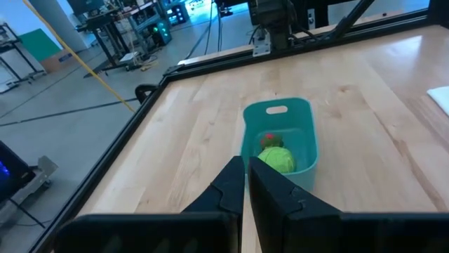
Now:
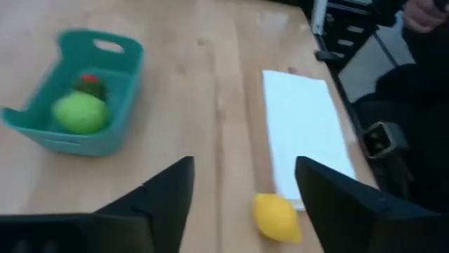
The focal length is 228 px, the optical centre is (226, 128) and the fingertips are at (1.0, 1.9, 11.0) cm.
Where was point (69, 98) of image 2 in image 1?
[265, 151]
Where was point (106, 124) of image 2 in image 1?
[295, 167]
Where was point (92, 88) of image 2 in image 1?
[276, 142]
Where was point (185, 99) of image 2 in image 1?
[353, 136]
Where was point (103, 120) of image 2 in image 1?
[293, 164]
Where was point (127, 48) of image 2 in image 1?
[290, 107]
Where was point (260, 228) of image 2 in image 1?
out of view
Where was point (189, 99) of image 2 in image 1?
[358, 135]
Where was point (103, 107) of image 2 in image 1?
[290, 155]
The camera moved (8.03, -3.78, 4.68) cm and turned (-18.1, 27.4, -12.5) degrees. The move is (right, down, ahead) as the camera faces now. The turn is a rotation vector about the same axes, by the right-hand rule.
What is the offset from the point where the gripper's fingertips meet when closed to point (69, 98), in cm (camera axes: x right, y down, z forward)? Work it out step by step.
In image 1: (265, 151)
Lens distortion: small
Corrected for the turn = (265, 151) rotated by (18.1, -27.4, 12.5) degrees = (155, 72)
Parallax in x = 155 − 69 = 86 px
Pixels from centre = 155 − 226 = -71 px
Depth = (focal length × move right − pixels from centre × move ahead) ÷ parallax = (228 × 8.03 − (-71) × 4.68) ÷ 86 = (1830.84 − (-332.28)) ÷ 86 = 2163.12 ÷ 86 = 25.2 cm
Right of the camera ≈ -17.6 cm
Down from the camera ≈ -3.4 cm
Offset = (right, down, depth) − fingertips = (-17.6, -3.4, 25.2) − (1.0, 1.9, 11.0) = (-18.6, -5.3, 14.2) cm
Between the fingers? no
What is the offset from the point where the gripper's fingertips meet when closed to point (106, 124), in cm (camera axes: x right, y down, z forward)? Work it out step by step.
In image 1: (295, 167)
Lens distortion: small
Corrected for the turn = (295, 167) rotated by (18.1, -27.4, 12.5) degrees = (181, 95)
Parallax in x = 181 − 106 = 75 px
Pixels from centre = 181 − 226 = -45 px
Depth = (focal length × move right − pixels from centre × move ahead) ÷ parallax = (228 × 8.03 − (-45) × 4.68) ÷ 75 = (1830.84 − (-210.6)) ÷ 75 = 2041.44 ÷ 75 = 27.2 cm
Right of the camera = (x − centre x) × depth ÷ focal length = (106 − 226) × 27.2 ÷ 228 = -14.3 cm
Down from the camera = (y − centre y) × depth ÷ focal length = (124 − 128) × 27.2 ÷ 228 = -0.5 cm
Offset = (right, down, depth) − fingertips = (-14.3, -0.5, 27.2) − (1.0, 1.9, 11.0) = (-15.3, -2.4, 16.2) cm
Between the fingers? no
